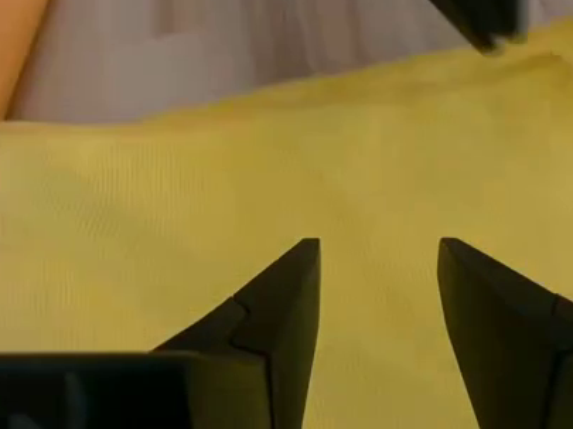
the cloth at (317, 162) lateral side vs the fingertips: Left.
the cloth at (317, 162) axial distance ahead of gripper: 0.09 m.
